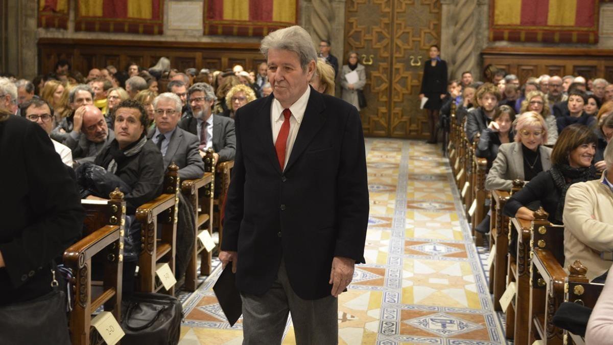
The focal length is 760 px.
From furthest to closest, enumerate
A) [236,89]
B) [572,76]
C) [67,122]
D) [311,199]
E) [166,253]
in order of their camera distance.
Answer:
[572,76], [236,89], [67,122], [166,253], [311,199]

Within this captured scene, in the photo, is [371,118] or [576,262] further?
[371,118]

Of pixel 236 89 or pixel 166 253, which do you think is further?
pixel 236 89

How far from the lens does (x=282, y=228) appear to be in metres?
2.80

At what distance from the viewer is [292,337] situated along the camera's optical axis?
4820mm

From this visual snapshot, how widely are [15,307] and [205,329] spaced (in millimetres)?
2481

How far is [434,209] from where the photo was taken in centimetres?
909

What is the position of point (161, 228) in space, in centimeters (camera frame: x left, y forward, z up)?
(106, 555, -41)

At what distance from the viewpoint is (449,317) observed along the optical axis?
5.23 m

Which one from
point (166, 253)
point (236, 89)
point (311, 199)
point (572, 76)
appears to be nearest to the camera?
point (311, 199)

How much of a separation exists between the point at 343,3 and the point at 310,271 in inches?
558

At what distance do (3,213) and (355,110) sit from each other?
1.31 m

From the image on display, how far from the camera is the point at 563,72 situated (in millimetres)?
15609

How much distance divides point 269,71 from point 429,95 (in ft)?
43.5

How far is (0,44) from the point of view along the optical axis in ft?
51.0

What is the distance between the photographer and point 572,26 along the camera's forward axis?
15625 millimetres

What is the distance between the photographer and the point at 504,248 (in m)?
5.40

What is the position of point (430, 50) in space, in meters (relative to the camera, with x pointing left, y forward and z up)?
(-2.62, 16.02, 2.58)

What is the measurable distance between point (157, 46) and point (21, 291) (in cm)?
1441

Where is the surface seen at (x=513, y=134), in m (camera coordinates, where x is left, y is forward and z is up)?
(-2.03, 7.44, 0.38)

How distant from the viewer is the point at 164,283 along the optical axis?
5.00 m

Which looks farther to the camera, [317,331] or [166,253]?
[166,253]

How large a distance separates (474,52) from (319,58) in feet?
38.9
